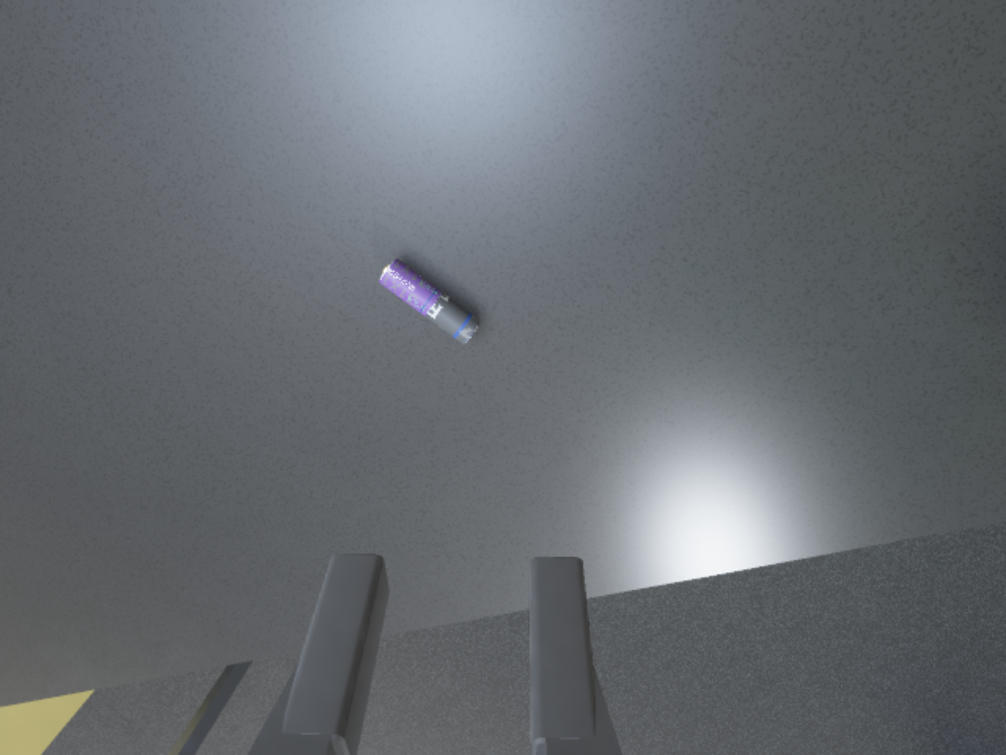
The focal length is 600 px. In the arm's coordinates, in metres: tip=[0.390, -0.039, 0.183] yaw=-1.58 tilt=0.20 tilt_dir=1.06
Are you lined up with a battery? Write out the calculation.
Battery: pixel (429, 301)
Where the gripper would land: (564, 262)
Offset right in the picture ≈ -0.061 m
Offset up in the picture ≈ -0.020 m
Picture right, in the arm's axes = (cos(yaw), sin(yaw)) = (cos(-1.58), sin(-1.58)) = (-0.009, -1.000)
Picture up, in the arm's axes = (-sin(yaw), cos(yaw)) = (1.000, -0.009)
Move = offset right × picture right + offset up × picture up = -0.061 × (-0.009, -1.000) + (-0.020) × (1.000, -0.009) = (-0.019, 0.061) m
Target = tip + move = (0.390, -0.039) + (-0.019, 0.061) = (0.371, 0.022) m
Distance to move = √((-0.019)² + 0.061²) = 0.064 m
Lined up (within 0.02 m)? 0.064 ≥ 0.02, so no
